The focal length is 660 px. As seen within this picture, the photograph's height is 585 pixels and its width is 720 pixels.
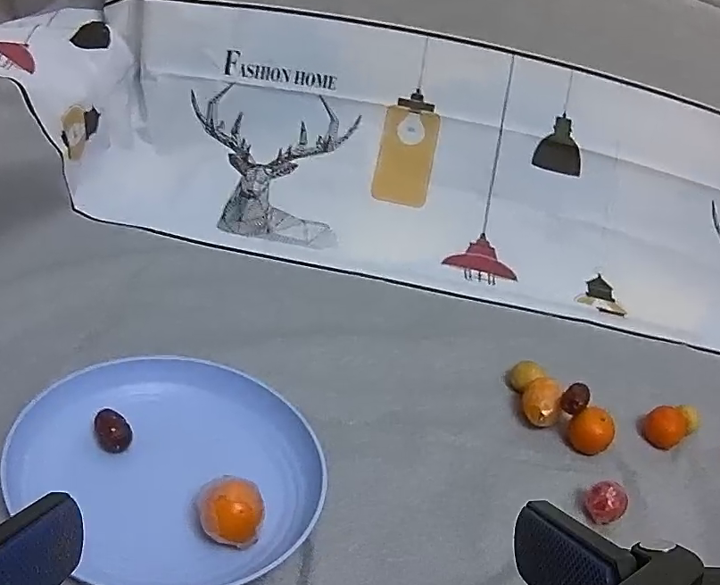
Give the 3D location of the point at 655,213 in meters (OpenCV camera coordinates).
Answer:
(0.342, -0.095, 0.716)

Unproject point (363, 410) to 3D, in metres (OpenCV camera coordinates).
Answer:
(0.003, 0.087, 0.489)

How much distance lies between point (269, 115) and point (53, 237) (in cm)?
28.2

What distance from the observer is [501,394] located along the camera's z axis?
1.744ft

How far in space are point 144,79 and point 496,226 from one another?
436mm

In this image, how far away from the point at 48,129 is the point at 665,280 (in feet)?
2.222

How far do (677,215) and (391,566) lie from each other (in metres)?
0.553

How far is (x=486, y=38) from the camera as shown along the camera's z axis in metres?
0.703

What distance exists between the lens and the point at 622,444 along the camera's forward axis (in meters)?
0.502

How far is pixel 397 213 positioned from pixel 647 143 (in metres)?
0.305

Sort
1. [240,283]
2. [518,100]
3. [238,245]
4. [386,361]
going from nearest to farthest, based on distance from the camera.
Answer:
[386,361] < [240,283] < [238,245] < [518,100]

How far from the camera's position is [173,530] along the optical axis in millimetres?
360

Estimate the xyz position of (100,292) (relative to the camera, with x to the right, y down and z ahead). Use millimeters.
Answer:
(-225, -2, 550)

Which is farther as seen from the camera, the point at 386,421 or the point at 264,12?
the point at 264,12

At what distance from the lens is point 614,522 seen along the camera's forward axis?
428 mm

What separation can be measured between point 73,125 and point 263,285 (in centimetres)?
26.3

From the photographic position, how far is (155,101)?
0.733 metres

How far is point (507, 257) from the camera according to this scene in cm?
70.9

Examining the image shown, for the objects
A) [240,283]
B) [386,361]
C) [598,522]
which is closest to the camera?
[598,522]

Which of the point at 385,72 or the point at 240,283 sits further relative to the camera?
the point at 385,72

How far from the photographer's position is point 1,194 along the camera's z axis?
52.1 cm

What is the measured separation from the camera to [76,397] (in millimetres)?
421

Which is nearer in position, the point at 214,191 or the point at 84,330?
the point at 84,330
